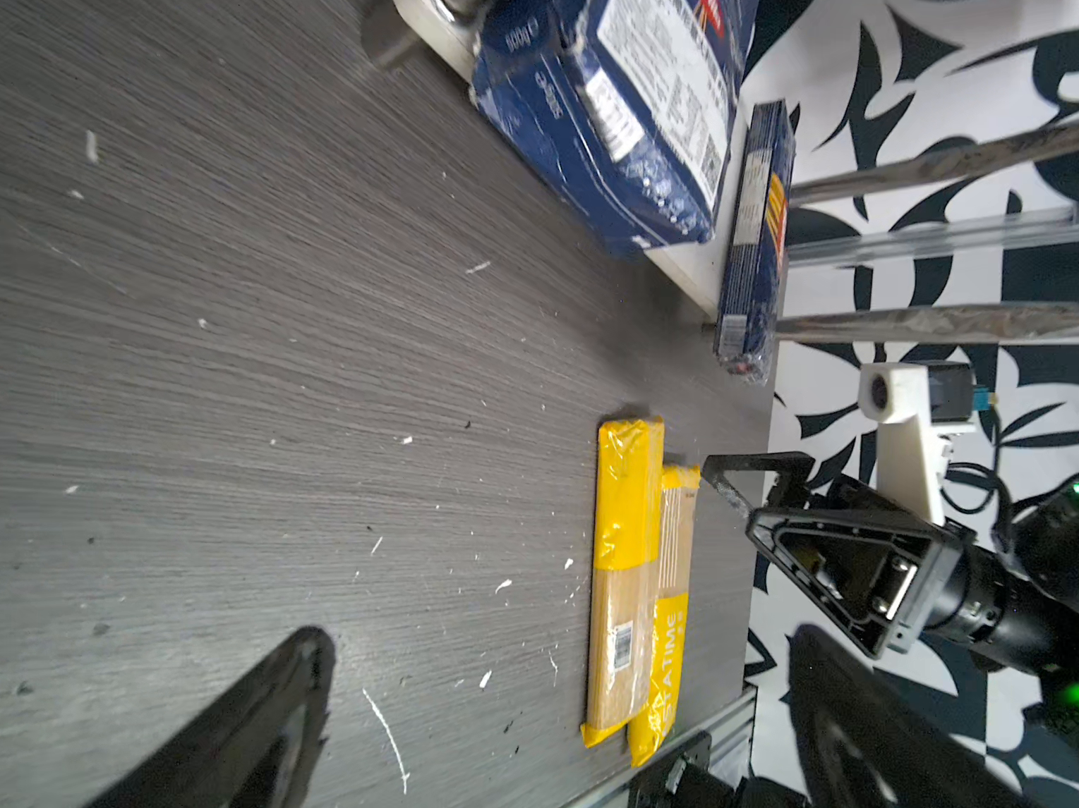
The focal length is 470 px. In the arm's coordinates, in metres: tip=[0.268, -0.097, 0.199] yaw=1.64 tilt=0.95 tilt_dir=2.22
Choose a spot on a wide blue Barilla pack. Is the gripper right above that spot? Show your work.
Wide blue Barilla pack: at (609, 64)
Where the gripper would land: (240, 505)
Offset right in the picture ≈ 0.093 m
Offset up in the picture ≈ 0.175 m
Picture right, in the arm's axes = (cos(yaw), sin(yaw)) = (cos(1.64), sin(1.64)) = (-0.069, 0.998)
Picture up, in the arm's axes = (-sin(yaw), cos(yaw)) = (-0.998, -0.069)
Move = offset right · picture right + offset up · picture up = 0.093 · (-0.069, 0.998) + 0.175 · (-0.998, -0.069) = (-0.181, 0.081) m
New position = tip + move = (0.268, -0.097) + (-0.181, 0.081) = (0.087, -0.016) m
Length of the move = √((-0.181)² + 0.081²) = 0.198 m
Lined up (within 0.02 m)? 0.198 ≥ 0.02, so no
